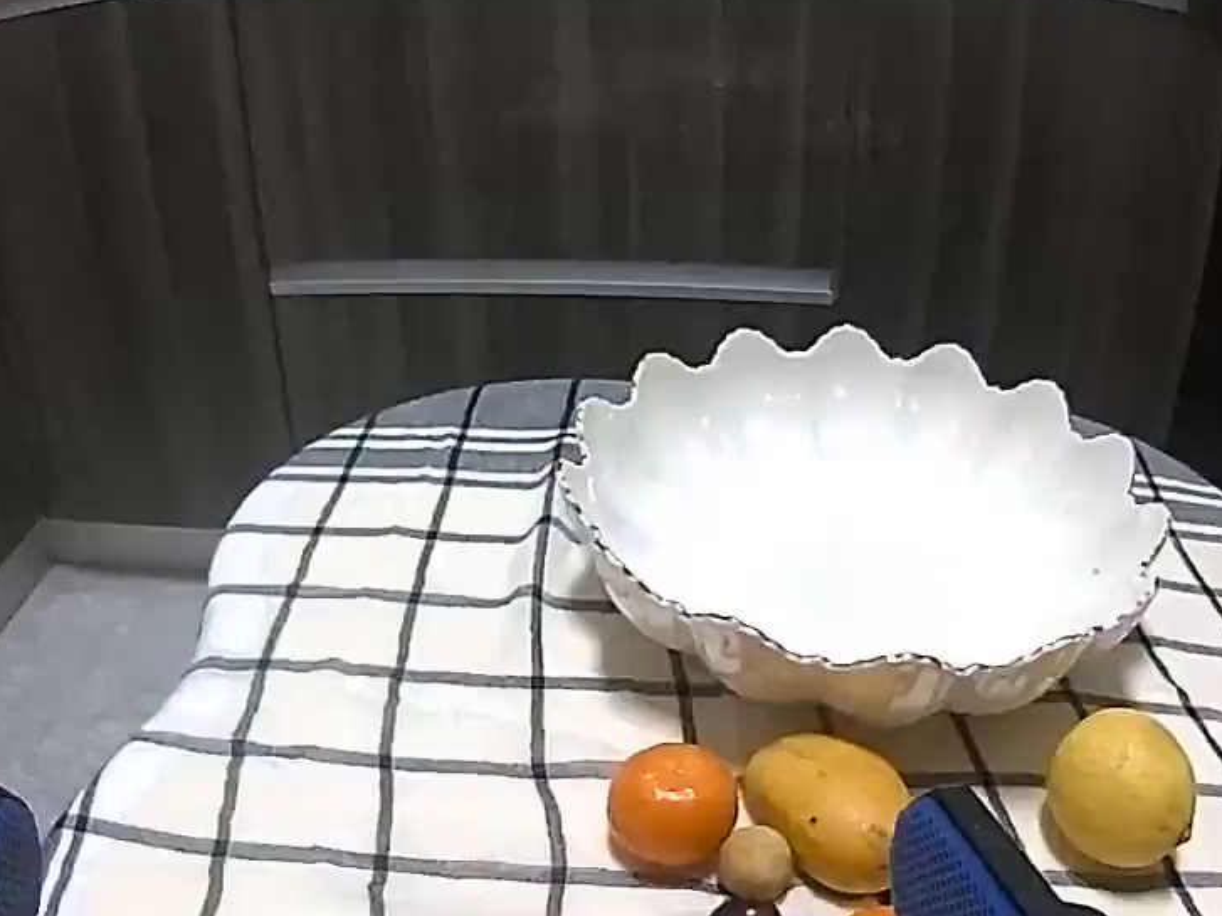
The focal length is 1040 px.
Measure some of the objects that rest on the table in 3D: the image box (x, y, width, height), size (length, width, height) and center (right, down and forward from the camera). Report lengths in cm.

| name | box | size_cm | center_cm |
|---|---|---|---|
| yellow lemon | [1046, 709, 151, 163] | [5.0, 4.2, 4.9] | [18.8, 12.4, 33.0] |
| small tan round fruit | [716, 824, 79, 79] | [2.2, 1.6, 2.0] | [5.1, 13.9, 32.8] |
| orange fruit | [607, 743, 131, 129] | [4.4, 3.2, 3.2] | [2.3, 12.4, 34.2] |

